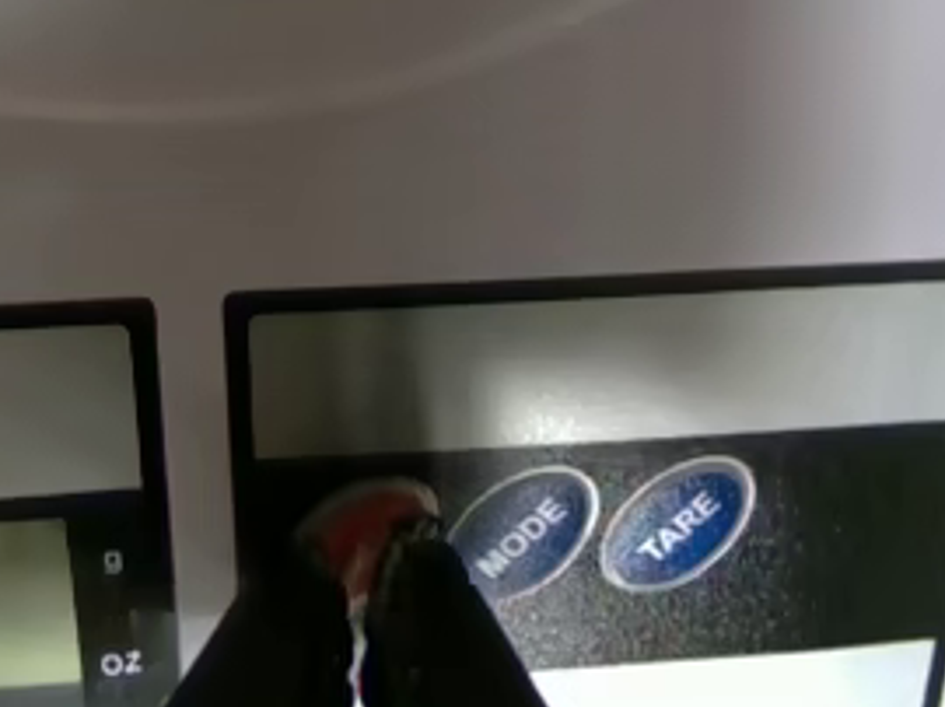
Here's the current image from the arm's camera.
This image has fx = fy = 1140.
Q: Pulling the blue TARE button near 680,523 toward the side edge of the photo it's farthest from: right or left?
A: left
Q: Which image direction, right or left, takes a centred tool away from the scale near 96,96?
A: right
